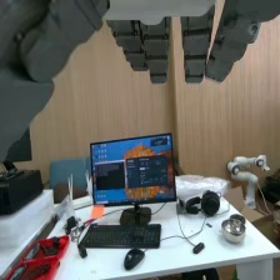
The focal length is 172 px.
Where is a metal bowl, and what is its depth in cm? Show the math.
Position in the image: (234, 230)
Endpoints: (223, 231), (245, 231)
Apparent size = 245 − 223 = 22 px
Real size ≈ 10.7 cm
Depth = focal length × real size ÷ apparent size = 172 × 10.7 ÷ 22 = 83.7 cm
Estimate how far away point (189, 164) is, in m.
2.64
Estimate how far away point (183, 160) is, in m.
2.63
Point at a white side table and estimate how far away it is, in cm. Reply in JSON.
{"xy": [184, 261], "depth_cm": 76.4}
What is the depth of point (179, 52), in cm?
259.0
